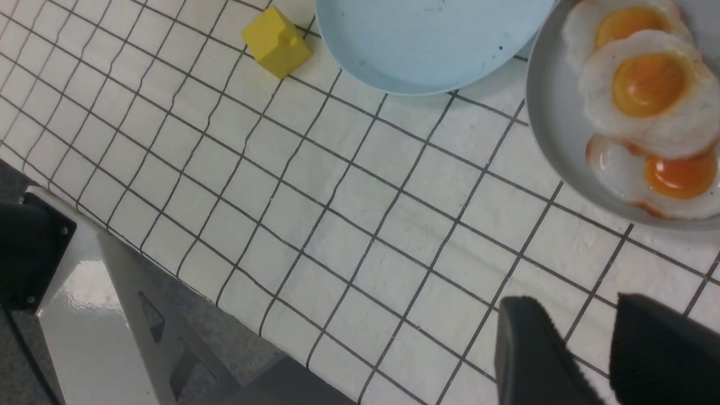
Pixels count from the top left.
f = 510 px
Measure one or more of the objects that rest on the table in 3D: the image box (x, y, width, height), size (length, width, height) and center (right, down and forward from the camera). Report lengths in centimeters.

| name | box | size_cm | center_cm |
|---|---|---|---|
| yellow cube | [242, 6, 70, 73] | [4.0, 3.8, 3.3] | [-6.5, -12.9, 42.3] |

